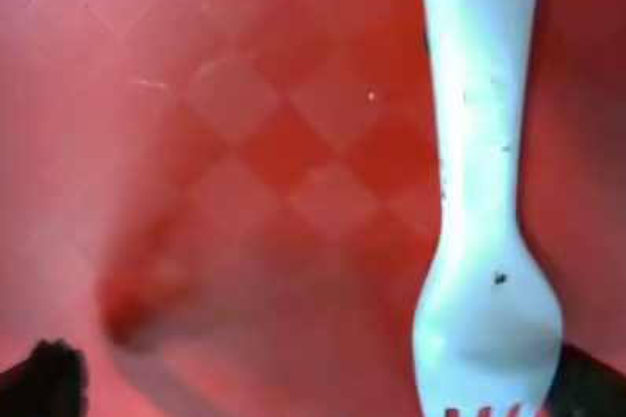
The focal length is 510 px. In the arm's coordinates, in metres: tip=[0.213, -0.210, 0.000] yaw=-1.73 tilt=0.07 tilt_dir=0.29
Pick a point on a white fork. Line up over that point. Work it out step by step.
White fork: pixel (480, 224)
Going straight down, the gripper lands at: (311, 342)
Error right in the image ~ 0.027 m
Error up in the image ~ 0.031 m
Image right, in the arm's axes = (cos(yaw), sin(yaw)) = (cos(-1.73), sin(-1.73)) = (-0.159, -0.987)
Image up, in the arm's axes = (-sin(yaw), cos(yaw)) = (0.987, -0.159)
Move = error right * image right + error up * image up = 0.027 * (-0.159, -0.987) + 0.031 * (0.987, -0.159) = (0.026, -0.032) m
New position = tip + move = (0.213, -0.210) + (0.026, -0.032) = (0.239, -0.242) m
Distance to move = sqrt(0.026**2 + (-0.032)**2) = 0.041 m
Lined up already (within 0.02 m)? 0.041 >= 0.02, so no
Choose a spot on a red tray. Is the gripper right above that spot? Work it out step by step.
Red tray: pixel (128, 143)
Going straight down, the gripper lands at: (311, 342)
Error right in the image ~ -0.032 m
Error up in the image ~ 0.042 m
Image right, in the arm's axes = (cos(yaw), sin(yaw)) = (cos(-1.73), sin(-1.73)) = (-0.159, -0.987)
Image up, in the arm's axes = (-sin(yaw), cos(yaw)) = (0.987, -0.159)
Move = error right * image right + error up * image up = -0.032 * (-0.159, -0.987) + 0.042 * (0.987, -0.159) = (0.047, 0.025) m
New position = tip + move = (0.213, -0.210) + (0.047, 0.025) = (0.260, -0.185) m
Distance to move = sqrt(0.047**2 + 0.025**2) = 0.053 m
Lined up (within 0.02 m)? 0.053 >= 0.02, so no
